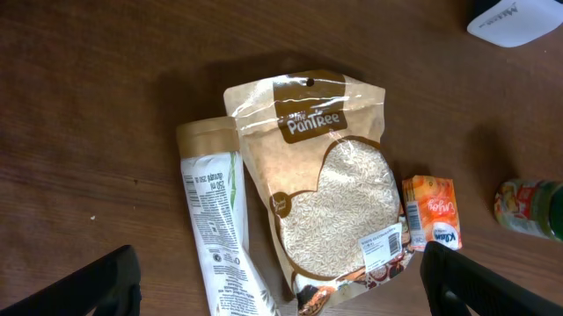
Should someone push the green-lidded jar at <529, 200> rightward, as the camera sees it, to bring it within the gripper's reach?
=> No
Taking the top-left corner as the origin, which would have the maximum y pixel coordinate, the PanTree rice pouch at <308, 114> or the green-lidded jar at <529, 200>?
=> The green-lidded jar
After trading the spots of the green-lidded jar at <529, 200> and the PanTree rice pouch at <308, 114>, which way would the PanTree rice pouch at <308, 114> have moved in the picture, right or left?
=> Right
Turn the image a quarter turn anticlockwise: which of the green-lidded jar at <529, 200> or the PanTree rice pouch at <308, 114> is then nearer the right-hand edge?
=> The green-lidded jar
